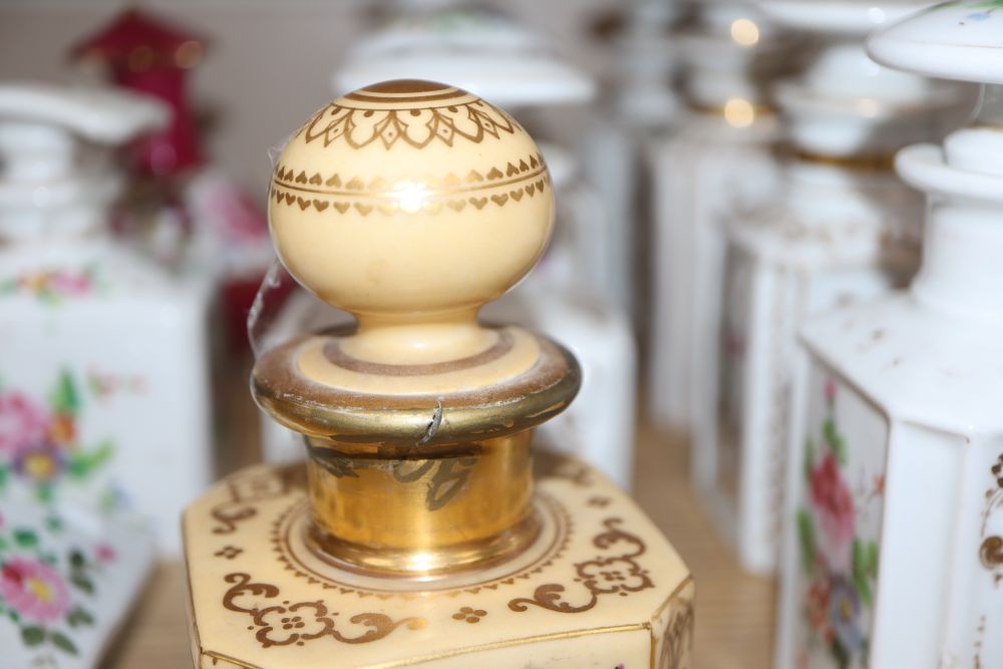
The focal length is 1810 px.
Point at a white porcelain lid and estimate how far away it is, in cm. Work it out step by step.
Position in the image: (466, 59)
Opposite edges: (350, 49), (591, 77)
Size in pixels = sqrt((591 - 350)**2 + (77 - 49)**2) = 243 px
Physical size ~ 4.0 cm
Distance from the camera = focal length * physical size / size in pixels = 1810 * 4.0 / 243 = 29.8 cm
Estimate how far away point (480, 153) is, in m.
0.204
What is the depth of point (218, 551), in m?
0.221
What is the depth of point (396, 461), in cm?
21.1
